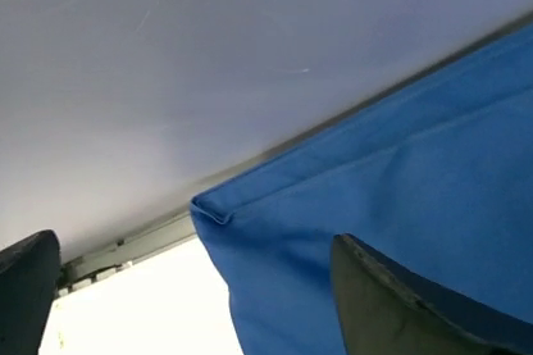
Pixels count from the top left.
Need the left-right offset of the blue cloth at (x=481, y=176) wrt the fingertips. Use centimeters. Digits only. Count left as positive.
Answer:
-12.4
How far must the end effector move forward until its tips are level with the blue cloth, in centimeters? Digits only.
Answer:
6.5
